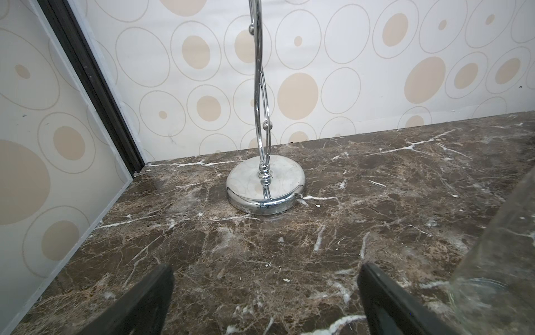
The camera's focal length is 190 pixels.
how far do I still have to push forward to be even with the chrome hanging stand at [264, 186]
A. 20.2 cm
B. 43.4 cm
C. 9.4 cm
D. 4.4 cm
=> A
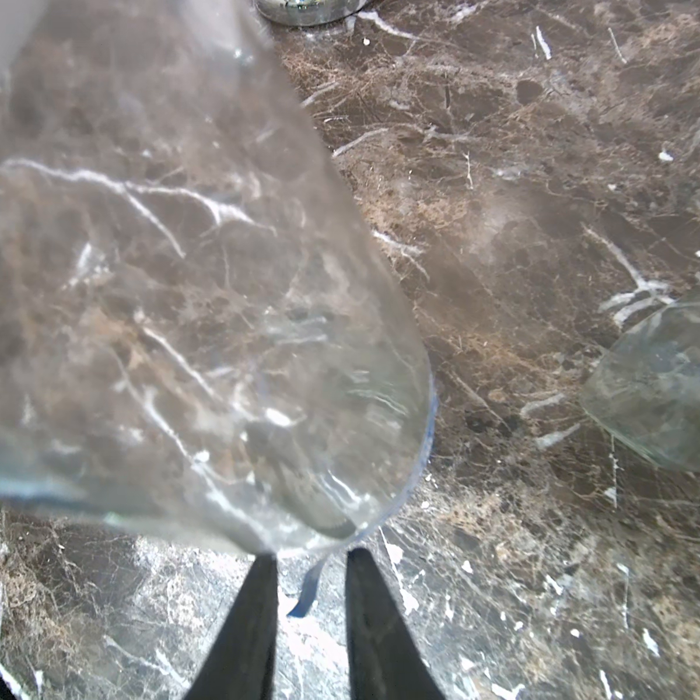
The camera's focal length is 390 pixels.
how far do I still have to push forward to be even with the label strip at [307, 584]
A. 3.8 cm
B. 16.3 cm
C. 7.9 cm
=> C
